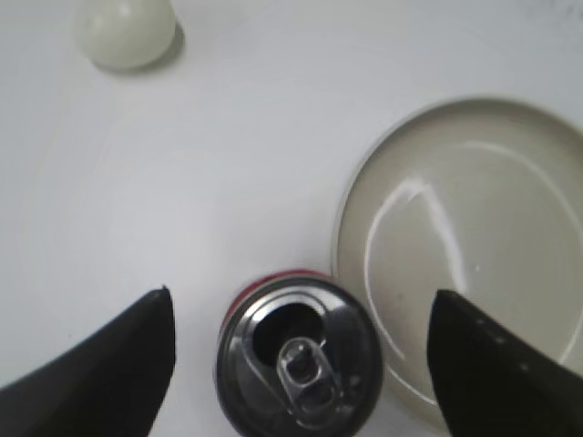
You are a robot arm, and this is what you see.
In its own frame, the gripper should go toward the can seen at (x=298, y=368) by 0.1 centimetres left and 3.6 centimetres down.
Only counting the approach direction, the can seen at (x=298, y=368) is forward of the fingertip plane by 2.6 centimetres.
